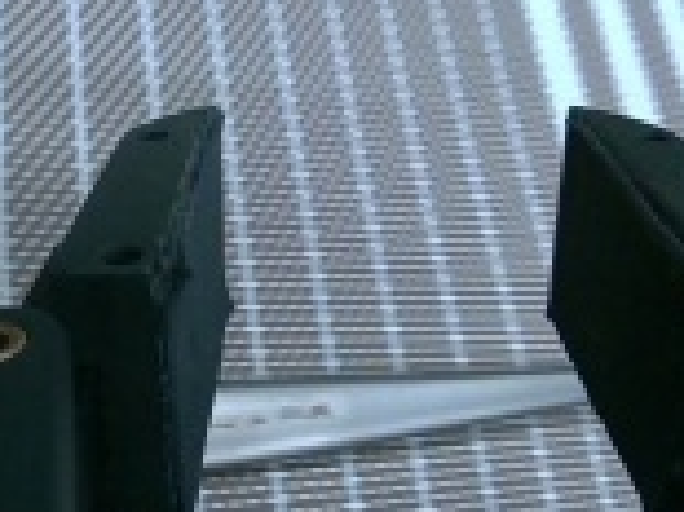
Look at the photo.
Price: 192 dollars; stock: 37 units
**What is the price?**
192 dollars

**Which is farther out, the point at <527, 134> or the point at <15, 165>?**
It would be the point at <527, 134>.

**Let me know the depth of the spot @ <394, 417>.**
The depth is 15.9 cm.

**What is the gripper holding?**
Nothing that can be seen.

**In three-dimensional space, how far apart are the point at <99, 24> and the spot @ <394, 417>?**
Somewhere around 8.2 cm.

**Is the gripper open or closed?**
The gripper is open.

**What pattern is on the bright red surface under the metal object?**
It's grey, not red, with pale stripes.

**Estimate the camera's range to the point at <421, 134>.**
The point at <421, 134> sits about 18.5 cm away.

